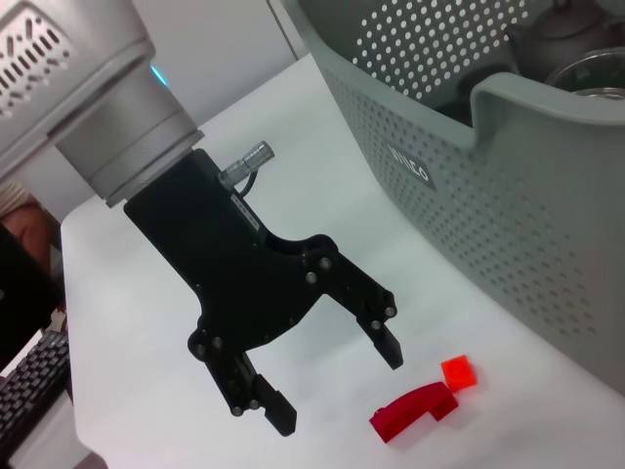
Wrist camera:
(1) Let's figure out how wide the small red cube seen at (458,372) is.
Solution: Just about 0.017 m.
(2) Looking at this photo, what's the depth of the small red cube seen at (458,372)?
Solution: About 0.341 m from the camera.
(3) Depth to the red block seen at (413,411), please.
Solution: I'd estimate 0.338 m.
